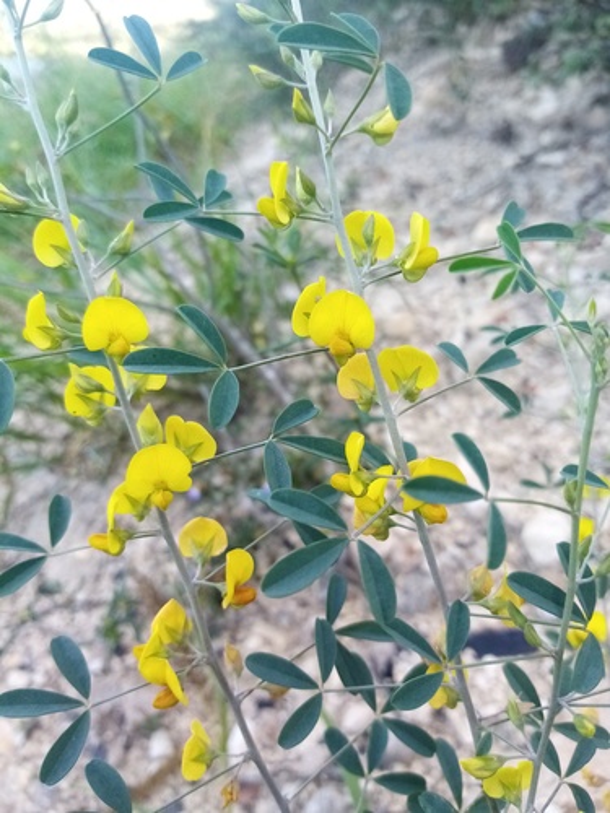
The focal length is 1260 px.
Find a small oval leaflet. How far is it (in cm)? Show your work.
Position in the image: (303, 568)
Endpoints: (264, 592), (348, 540)
Apparent span = √((348 − 264)² + (592 − 540)²) = 99 px
Physical span ≈ 2.2 cm
Distance from the camera = focal length × physical span ÷ apparent span = 1260 × 2.2 ÷ 99 = 28.0 cm
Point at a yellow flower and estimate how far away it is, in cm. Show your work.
Position in the image: (342, 324)
Endpoints: (331, 293), (352, 355)
Apparent span = √((352 − 331)² + (355 − 293)²) = 65 px
Physical span ≈ 1.4 cm
Distance from the camera = focal length × physical span ÷ apparent span = 1260 × 1.4 ÷ 65 = 27.1 cm
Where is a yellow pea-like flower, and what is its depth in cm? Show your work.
Position in the image: (113, 326)
Endpoints: (83, 322), (147, 329)
Apparent span = √((147 − 83)² + (329 − 322)²) = 64 px
Physical span ≈ 1.4 cm
Distance from the camera = focal length × physical span ÷ apparent span = 1260 × 1.4 ÷ 64 = 27.6 cm
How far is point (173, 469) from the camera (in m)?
0.29
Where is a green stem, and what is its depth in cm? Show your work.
Position in the image: (111, 122)
Endpoints: (57, 156), (160, 88)
Apparent span = √((160 − 57)² + (156 − 88)²) = 123 px
Physical span ≈ 3.0 cm
Distance from the camera = focal length × physical span ÷ apparent span = 1260 × 3.0 ÷ 123 = 30.7 cm
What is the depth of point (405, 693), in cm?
28.7
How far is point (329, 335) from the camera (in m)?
0.28
